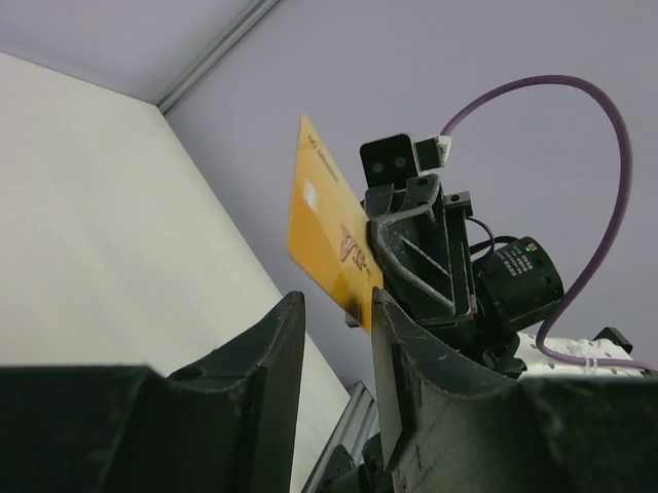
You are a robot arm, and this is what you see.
> Can you tell how far point (243, 142) is from the camera? Roughly is fine. Tell me briefly.
About 33 in from the camera.
> What's the spatial distance between point (103, 16) and point (413, 59)? Roughly is fine. Tell me briefly.
Roughly 21 in.
> Which sits further from the lens, point (230, 346) or point (413, 59)? Tell me briefly.
It's point (413, 59).
> What is the distance between the camera and point (287, 122)? Roughly is fine. Tell me briefly.
It's 32 in away.
> What's the range from the camera to point (604, 119)? Roughly is fine. Tell me briefly.
Estimated at 27 in.
> is the camera less than 10 in away from point (103, 16)
(Y/N)
N.
